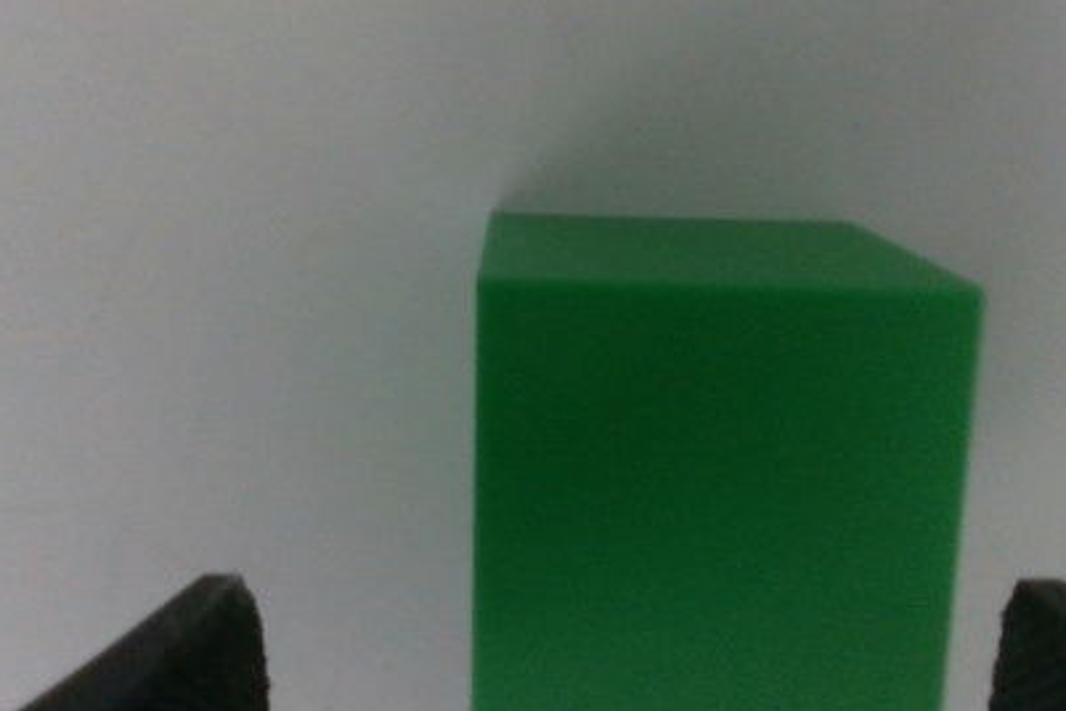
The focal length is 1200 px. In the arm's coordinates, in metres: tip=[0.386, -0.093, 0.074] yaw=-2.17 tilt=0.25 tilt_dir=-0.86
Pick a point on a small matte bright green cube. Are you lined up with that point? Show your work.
Small matte bright green cube: at (714, 484)
Spot straight below the gripper: (624, 672)
Error right in the image ≈ 0.008 m
Error up in the image ≈ 0.020 m
Image right, in the arm's axes = (cos(yaw), sin(yaw)) = (cos(-2.17), sin(-2.17)) = (-0.564, -0.826)
Image up, in the arm's axes = (-sin(yaw), cos(yaw)) = (0.826, -0.564)
Move = error right * image right + error up * image up = 0.008 * (-0.564, -0.826) + 0.020 * (0.826, -0.564) = (0.012, -0.018) m
New position = tip + move = (0.386, -0.093) + (0.012, -0.018) = (0.398, -0.111) m
Length of the move = sqrt(0.012^2 + (-0.018)^2) = 0.022 m
Lined up (within 0.02 m)? 0.022 >= 0.02, so no
